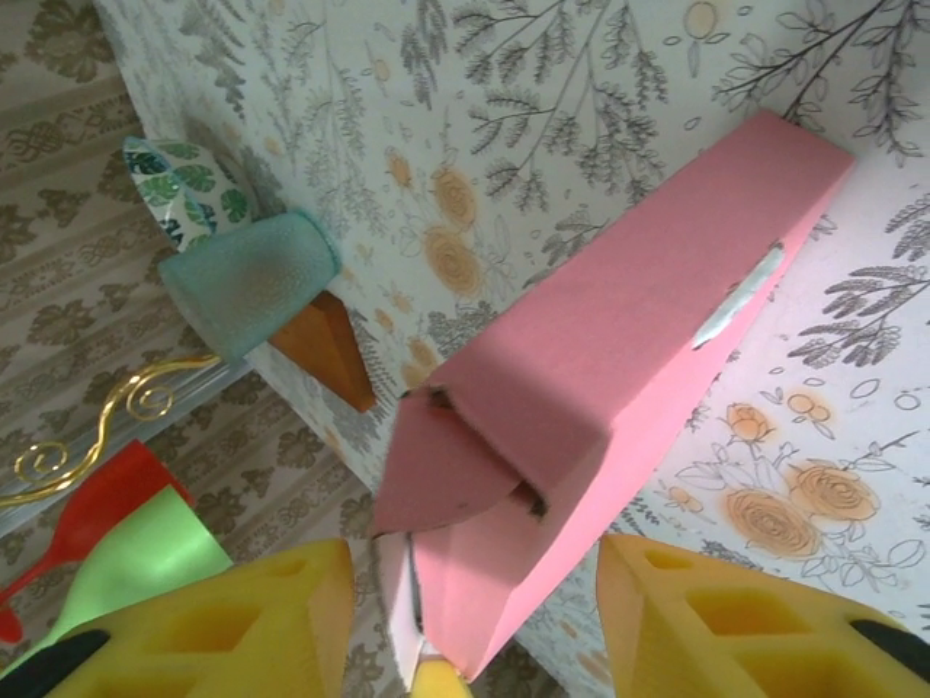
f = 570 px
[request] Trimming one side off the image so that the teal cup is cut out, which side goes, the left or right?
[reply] Left
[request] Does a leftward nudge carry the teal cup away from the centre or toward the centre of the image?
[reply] Away from the centre
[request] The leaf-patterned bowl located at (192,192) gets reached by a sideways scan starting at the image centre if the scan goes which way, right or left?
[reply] Left
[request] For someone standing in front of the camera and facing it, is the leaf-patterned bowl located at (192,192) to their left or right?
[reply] Right
